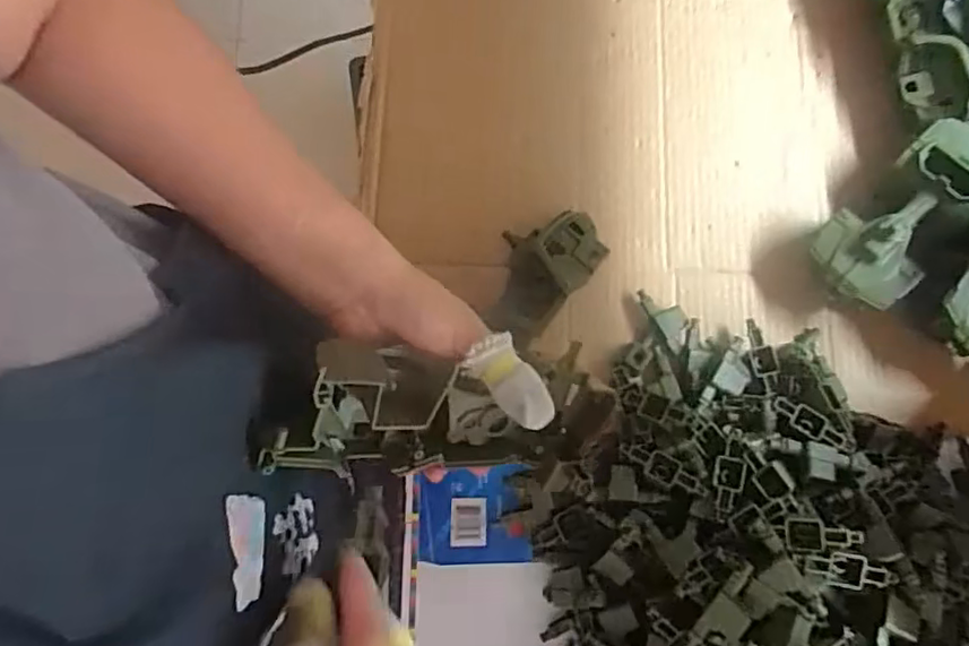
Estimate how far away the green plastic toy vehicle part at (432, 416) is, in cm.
33.3
